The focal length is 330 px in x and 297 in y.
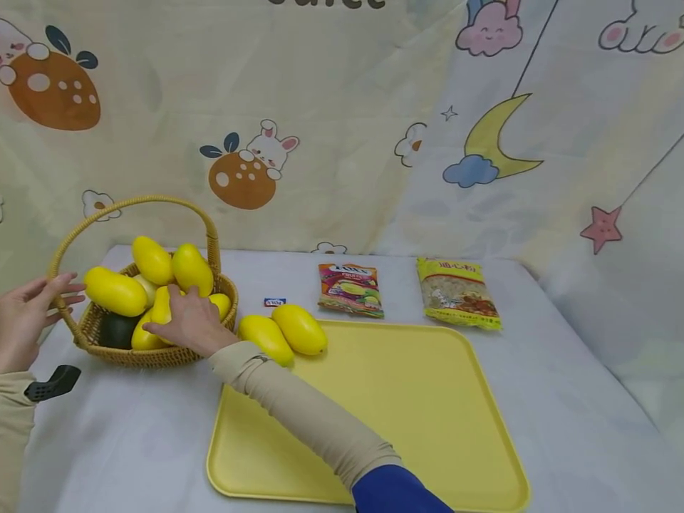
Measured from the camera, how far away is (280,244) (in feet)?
2.58

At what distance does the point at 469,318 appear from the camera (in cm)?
66.8

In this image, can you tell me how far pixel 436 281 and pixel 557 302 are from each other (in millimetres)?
265

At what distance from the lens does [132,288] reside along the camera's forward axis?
50.8cm

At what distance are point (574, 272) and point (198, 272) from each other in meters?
0.75

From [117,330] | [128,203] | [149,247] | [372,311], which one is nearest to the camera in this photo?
[128,203]

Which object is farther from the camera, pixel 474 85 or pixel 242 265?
pixel 242 265

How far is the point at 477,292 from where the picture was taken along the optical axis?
71.8 centimetres

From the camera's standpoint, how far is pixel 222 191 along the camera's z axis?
2.139 ft

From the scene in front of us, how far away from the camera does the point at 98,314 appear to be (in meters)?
0.52

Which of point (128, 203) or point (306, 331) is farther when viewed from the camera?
point (306, 331)

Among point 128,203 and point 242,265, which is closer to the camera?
point 128,203

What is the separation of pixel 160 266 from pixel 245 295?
19.8 cm

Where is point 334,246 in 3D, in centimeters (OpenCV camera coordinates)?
(-2.1, -2.7, 80.5)

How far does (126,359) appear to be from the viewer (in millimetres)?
466

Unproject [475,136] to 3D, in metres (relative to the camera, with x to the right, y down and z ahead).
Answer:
(0.240, -0.243, 0.647)

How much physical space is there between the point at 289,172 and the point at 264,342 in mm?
346

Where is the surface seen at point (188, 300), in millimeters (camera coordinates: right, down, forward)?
(-220, 71, 451)

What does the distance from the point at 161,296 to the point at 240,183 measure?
28.6cm

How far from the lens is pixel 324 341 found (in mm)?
573

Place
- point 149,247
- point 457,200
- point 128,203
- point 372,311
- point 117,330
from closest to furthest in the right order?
point 128,203 < point 117,330 < point 149,247 < point 372,311 < point 457,200

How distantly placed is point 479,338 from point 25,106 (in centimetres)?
91.1

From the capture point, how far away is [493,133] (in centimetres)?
64.8
